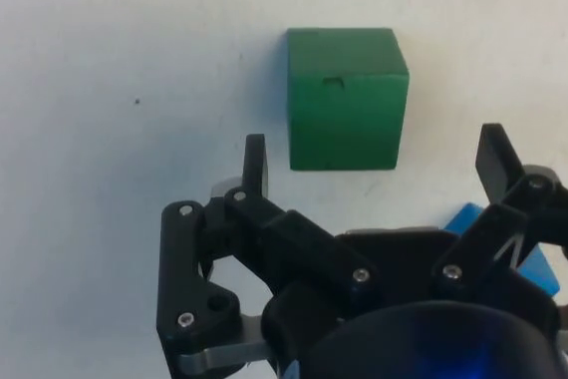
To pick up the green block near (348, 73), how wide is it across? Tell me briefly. Around 49 mm, I'd say.
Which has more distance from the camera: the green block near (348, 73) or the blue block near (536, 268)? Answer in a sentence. The farther one is the blue block.
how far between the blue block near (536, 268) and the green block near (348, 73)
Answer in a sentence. That's roughly 169 mm.
